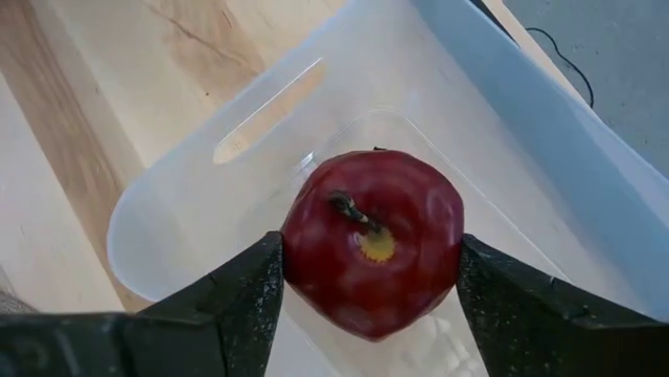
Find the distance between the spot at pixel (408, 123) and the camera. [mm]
189 mm

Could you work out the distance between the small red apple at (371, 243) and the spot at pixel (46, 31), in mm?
237 mm

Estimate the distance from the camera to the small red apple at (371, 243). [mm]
100 mm

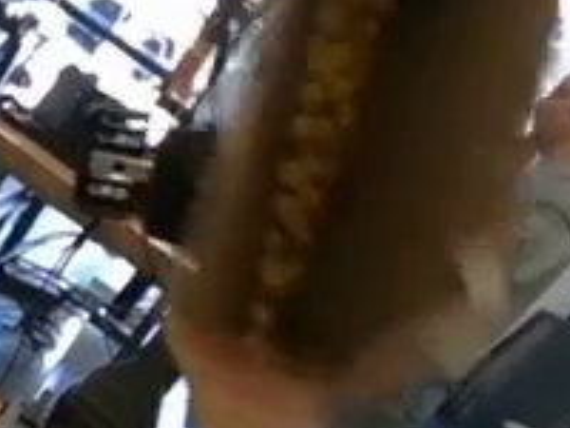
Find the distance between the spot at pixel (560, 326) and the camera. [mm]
3831 mm

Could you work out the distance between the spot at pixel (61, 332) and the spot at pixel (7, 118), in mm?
1182 mm

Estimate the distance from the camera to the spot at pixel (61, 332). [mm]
3274 mm

